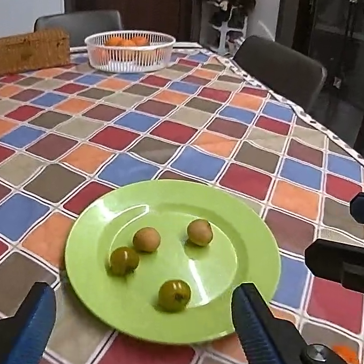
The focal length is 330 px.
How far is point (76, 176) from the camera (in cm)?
45.4
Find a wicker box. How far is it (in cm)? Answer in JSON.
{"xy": [26, 53], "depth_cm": 83.3}
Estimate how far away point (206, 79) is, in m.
0.807
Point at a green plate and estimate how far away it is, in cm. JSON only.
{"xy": [217, 317], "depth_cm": 27.2}
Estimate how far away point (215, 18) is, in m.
1.981
